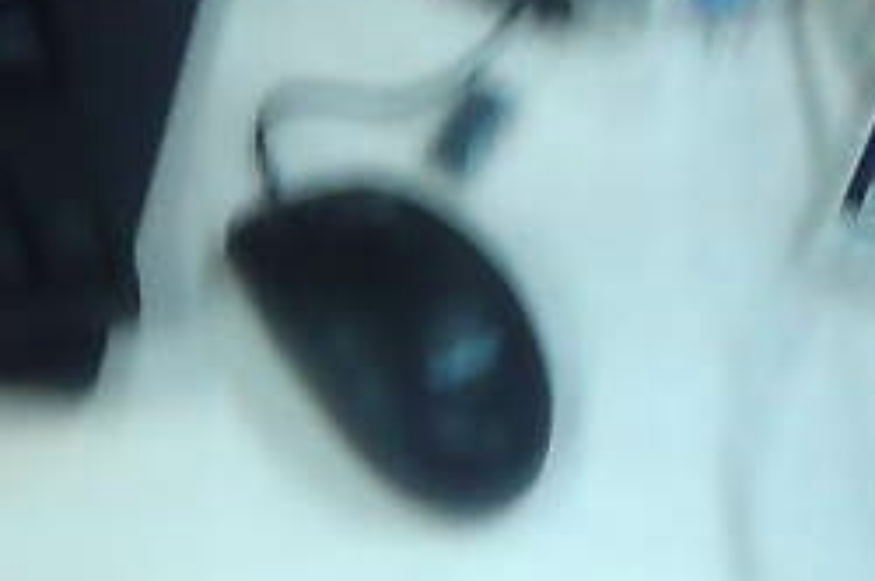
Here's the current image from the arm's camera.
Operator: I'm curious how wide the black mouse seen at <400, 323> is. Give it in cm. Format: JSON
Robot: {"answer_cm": 5.6}
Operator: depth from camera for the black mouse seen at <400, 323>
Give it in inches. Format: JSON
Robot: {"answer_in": 15.7}
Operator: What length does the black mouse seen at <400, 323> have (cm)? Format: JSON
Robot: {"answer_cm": 9.9}
